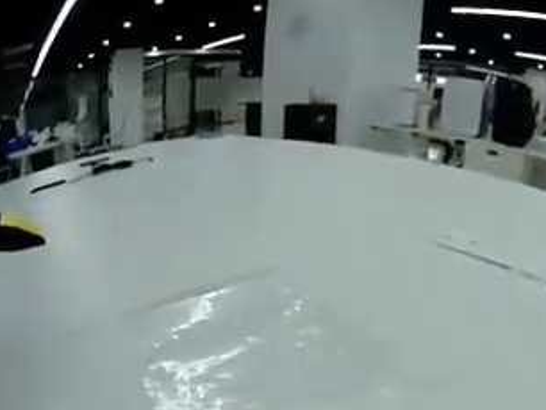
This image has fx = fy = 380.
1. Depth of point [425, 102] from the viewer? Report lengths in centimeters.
238.0 centimeters
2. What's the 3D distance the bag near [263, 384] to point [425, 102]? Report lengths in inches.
99.1 inches
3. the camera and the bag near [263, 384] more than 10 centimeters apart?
Yes
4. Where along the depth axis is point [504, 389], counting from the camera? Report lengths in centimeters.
20.2 centimeters
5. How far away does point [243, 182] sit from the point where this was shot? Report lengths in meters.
0.820 meters
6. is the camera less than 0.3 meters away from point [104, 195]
No
